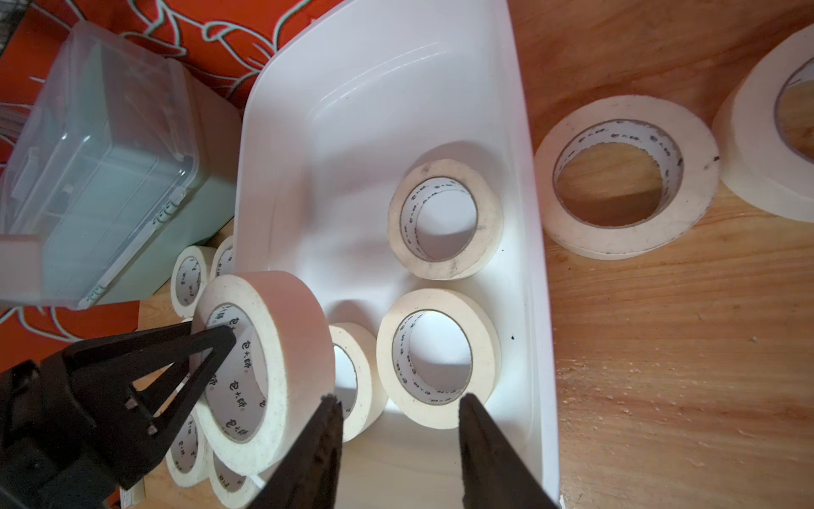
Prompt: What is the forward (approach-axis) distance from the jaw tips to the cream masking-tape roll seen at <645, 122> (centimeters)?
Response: 16.8 cm

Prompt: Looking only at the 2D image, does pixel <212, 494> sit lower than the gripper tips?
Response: Yes

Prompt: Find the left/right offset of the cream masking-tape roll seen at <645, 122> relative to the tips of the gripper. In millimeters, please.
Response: Right: 182 mm

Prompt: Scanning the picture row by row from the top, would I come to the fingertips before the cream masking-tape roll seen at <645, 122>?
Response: No

